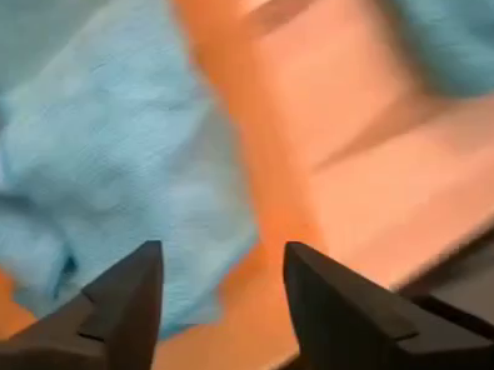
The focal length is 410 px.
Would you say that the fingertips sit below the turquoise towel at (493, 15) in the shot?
Yes.
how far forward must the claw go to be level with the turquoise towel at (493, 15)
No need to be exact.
16cm or so.
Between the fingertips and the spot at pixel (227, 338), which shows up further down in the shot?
The spot at pixel (227, 338) is further down in the shot.
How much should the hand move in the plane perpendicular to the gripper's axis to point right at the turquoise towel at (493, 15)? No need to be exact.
That's 17cm right and 7cm up.
